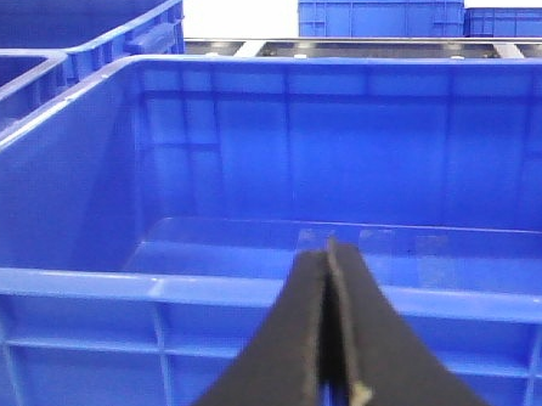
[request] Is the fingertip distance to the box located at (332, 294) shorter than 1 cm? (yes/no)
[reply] no
